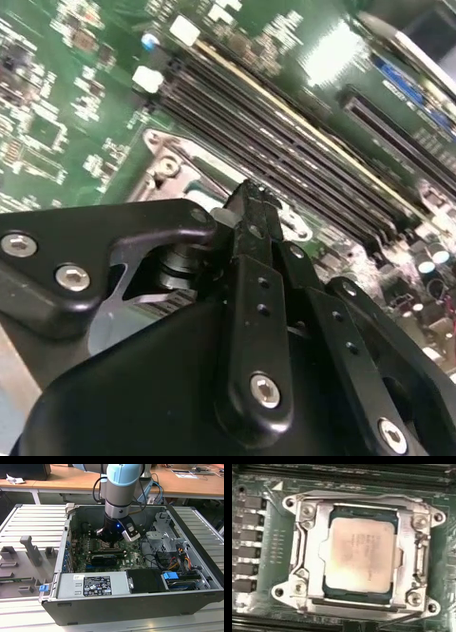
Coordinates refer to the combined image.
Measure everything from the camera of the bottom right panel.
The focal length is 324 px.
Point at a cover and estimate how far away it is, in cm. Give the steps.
Position in the image: (413, 551)
Endpoints: (291, 552), (427, 560)
Apparent span = √((427 - 291)² + (560 - 552)²) = 136 px
True span ≈ 8.3 cm
Depth = focal length · true span / apparent span = 324 · 8.3 / 136 = 19.8 cm
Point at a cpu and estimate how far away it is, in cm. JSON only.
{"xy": [356, 551], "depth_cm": 19.3}
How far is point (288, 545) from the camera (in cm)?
20.1
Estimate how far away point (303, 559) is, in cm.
19.6
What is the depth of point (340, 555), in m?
0.19
